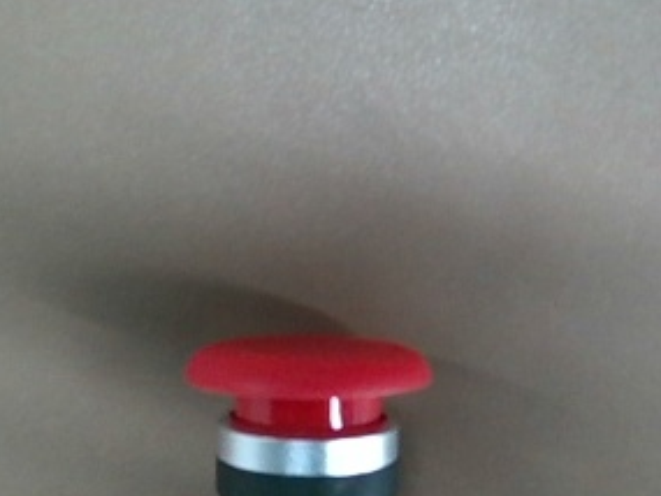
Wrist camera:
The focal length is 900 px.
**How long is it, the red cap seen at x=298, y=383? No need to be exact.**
about 34 mm

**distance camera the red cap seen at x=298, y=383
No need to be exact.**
about 132 mm

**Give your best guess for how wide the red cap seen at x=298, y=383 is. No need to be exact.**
about 16 mm

